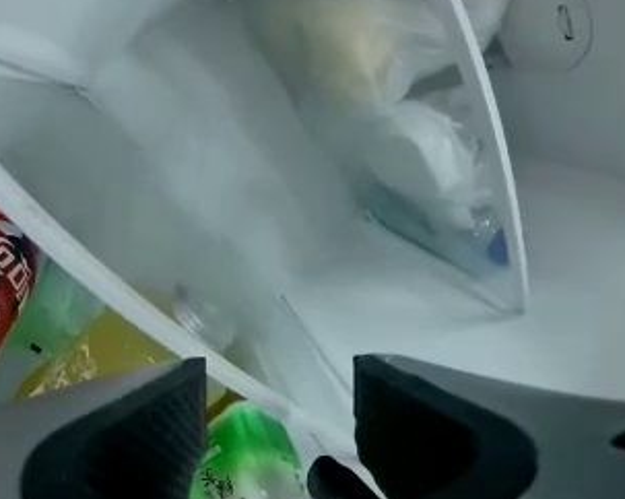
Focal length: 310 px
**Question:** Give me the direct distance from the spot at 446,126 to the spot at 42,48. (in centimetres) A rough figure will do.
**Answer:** About 30 centimetres.

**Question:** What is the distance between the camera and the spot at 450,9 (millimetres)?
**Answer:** About 123 millimetres.

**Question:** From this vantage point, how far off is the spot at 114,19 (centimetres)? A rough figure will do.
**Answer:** About 17 centimetres.

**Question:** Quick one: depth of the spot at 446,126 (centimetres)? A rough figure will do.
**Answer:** About 24 centimetres.

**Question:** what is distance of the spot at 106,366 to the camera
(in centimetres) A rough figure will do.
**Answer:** About 17 centimetres.

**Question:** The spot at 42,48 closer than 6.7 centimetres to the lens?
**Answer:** No.

